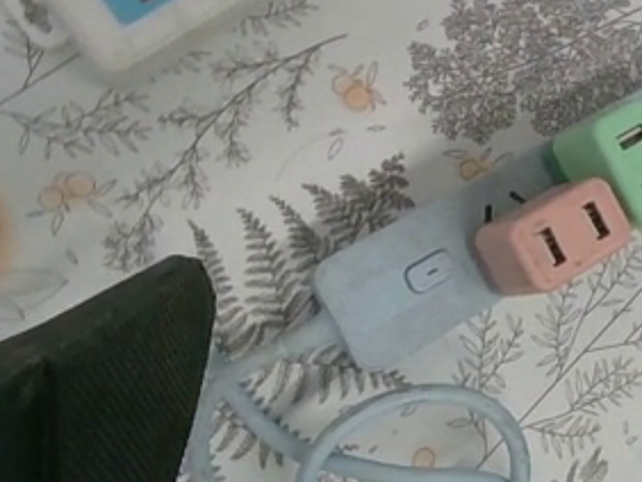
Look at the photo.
From where this photo was taken, how far away is point 365,337?
About 315 millimetres.

how far the grey strip at 404,278 from the green plug at 640,162
About 92 millimetres.

How far is the pink plug at 552,239 away from point 319,57?
About 124 millimetres.

Range to the green plug at 640,162?
About 284 millimetres.

